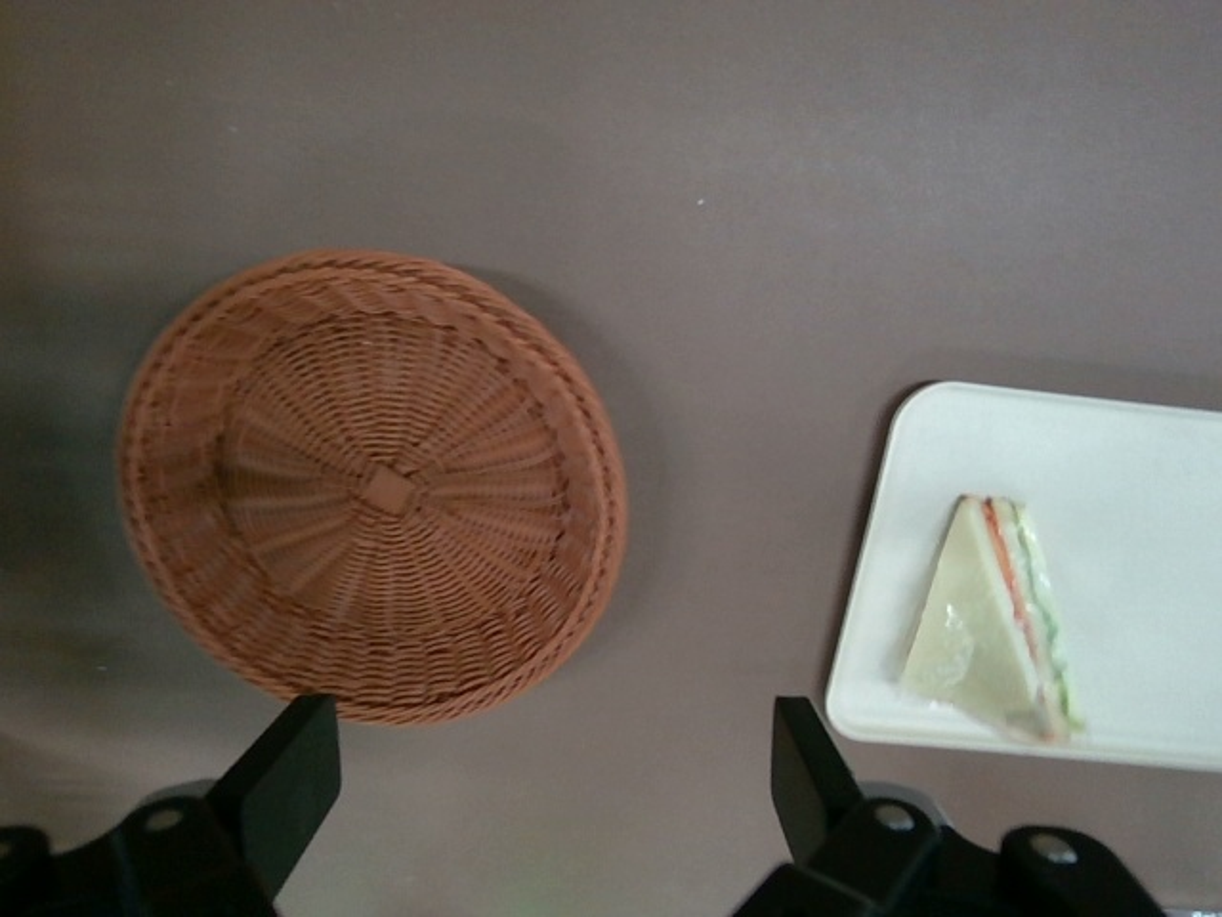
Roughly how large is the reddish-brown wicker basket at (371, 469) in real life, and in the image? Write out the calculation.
Actual span ≈ 28.8 cm
Edges: (192, 306), (554, 668)
Span in pixels = √((554 - 192)² + (668 - 306)²) = 512 px
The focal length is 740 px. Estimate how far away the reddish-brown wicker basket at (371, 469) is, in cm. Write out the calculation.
Depth = focal length × actual span / span in pixels = 740 × 28.8 / 512 = 41.6 cm
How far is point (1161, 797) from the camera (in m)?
0.569
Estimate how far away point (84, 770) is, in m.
0.549
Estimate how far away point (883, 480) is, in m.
0.475
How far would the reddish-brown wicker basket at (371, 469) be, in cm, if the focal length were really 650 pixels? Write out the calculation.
Depth = focal length × actual span / span in pixels = 650 × 28.8 / 512 = 36.6 cm
